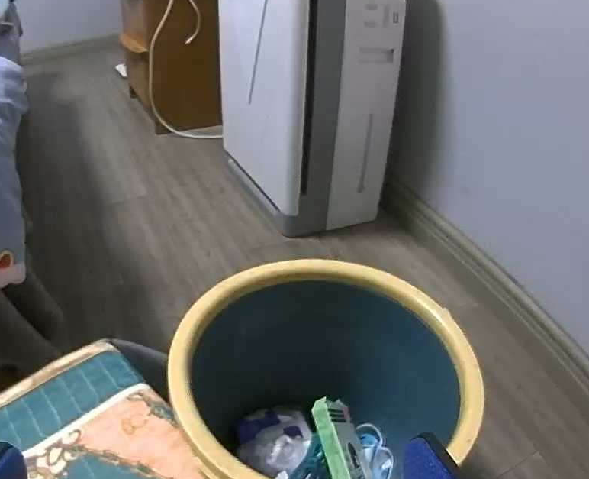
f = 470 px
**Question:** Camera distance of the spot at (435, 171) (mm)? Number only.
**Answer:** 939

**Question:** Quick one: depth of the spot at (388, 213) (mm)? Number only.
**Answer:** 1085

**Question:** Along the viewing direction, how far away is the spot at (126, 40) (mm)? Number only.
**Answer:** 1473

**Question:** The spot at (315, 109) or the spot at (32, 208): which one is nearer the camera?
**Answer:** spot at (315, 109)

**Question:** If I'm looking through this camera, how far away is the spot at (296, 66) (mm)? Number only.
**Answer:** 781

